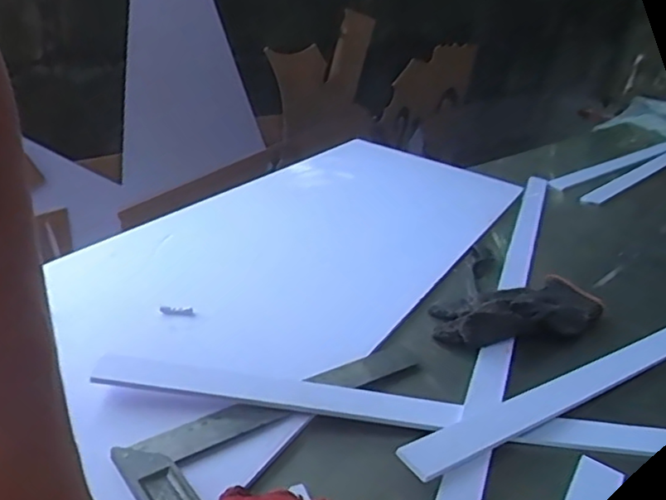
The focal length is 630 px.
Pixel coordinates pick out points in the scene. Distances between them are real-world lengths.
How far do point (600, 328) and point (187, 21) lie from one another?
106.2 centimetres

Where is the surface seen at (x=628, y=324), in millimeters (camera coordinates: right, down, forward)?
(279, 71, 596)

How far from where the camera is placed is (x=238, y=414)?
0.42 m

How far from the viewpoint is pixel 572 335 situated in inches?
22.03

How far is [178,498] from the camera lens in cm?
35.0

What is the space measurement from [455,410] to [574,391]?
0.351 feet

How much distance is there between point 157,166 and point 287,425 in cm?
124.1

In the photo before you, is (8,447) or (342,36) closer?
(8,447)

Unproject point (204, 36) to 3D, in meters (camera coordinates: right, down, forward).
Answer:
(-0.267, -0.443, 1.303)

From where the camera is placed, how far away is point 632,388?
1.685 feet

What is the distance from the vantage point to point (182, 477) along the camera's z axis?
0.36 metres

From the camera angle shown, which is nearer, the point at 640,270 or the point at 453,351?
the point at 453,351

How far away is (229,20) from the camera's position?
49.60 inches

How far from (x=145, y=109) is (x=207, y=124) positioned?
0.18m

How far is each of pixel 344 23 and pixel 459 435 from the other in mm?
1209

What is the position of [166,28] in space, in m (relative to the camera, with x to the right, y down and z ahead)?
(-0.359, -0.479, 1.362)

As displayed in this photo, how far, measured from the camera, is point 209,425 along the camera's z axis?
1.333ft

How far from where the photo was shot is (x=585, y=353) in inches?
21.29

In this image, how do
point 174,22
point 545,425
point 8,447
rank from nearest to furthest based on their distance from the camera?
1. point 8,447
2. point 545,425
3. point 174,22

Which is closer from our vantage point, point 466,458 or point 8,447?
point 8,447

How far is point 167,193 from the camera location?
156.5 centimetres

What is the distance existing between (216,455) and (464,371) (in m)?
0.21

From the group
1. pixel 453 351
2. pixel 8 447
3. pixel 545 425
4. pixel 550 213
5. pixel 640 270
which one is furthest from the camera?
pixel 550 213
